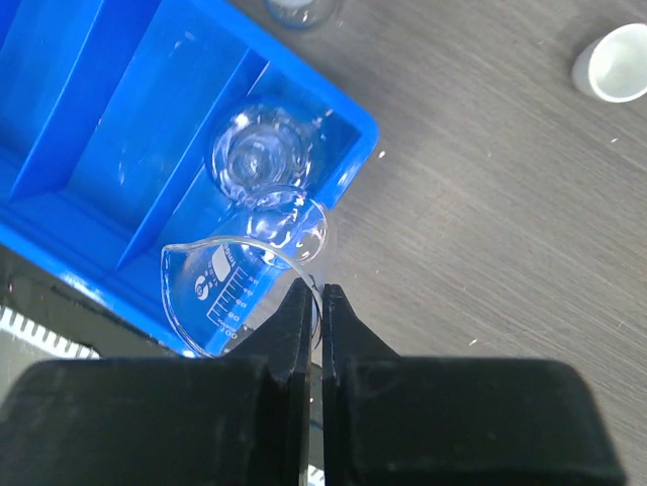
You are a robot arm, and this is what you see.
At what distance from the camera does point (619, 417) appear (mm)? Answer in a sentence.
Seen from the camera, point (619, 417) lies at a depth of 373 mm.

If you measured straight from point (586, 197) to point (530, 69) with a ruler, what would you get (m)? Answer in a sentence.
distance from point (586, 197) to point (530, 69) is roughly 0.110 m

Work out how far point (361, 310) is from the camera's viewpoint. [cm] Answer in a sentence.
The range from the camera to point (361, 310) is 34.8 cm.

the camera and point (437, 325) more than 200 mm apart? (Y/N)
Y

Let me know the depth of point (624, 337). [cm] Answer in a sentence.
The distance between the lens and point (624, 337) is 34.5 cm.

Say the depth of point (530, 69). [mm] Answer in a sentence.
Measured from the camera, point (530, 69) is 280 mm away.

